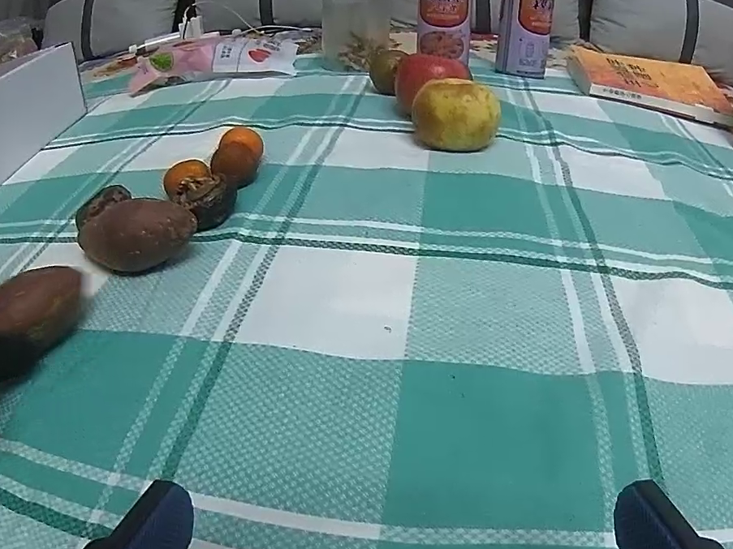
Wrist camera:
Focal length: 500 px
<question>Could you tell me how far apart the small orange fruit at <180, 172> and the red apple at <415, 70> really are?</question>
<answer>209 mm</answer>
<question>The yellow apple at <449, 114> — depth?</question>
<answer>324 mm</answer>
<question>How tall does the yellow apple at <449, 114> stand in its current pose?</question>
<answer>47 mm</answer>
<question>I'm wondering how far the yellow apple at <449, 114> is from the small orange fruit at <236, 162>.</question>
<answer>149 mm</answer>
